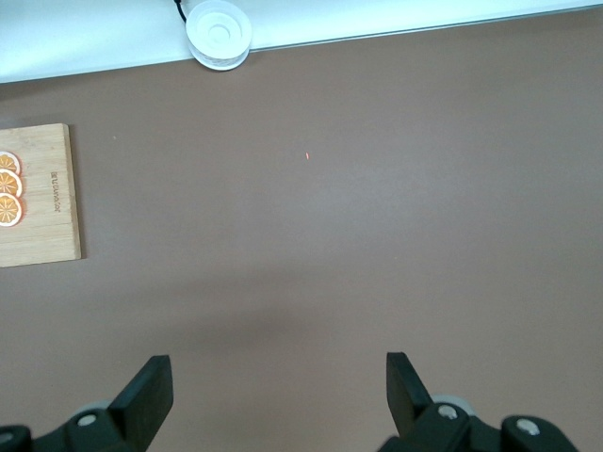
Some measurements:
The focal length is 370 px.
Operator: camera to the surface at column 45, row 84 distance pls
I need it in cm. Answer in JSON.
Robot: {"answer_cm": 64.5}
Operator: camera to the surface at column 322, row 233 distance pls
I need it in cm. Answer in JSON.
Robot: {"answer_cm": 62.7}
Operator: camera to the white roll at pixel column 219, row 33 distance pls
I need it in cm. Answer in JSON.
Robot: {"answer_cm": 59.6}
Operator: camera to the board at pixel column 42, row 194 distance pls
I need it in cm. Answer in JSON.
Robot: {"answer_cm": 62.2}
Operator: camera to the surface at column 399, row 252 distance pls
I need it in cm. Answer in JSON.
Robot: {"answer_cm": 62.3}
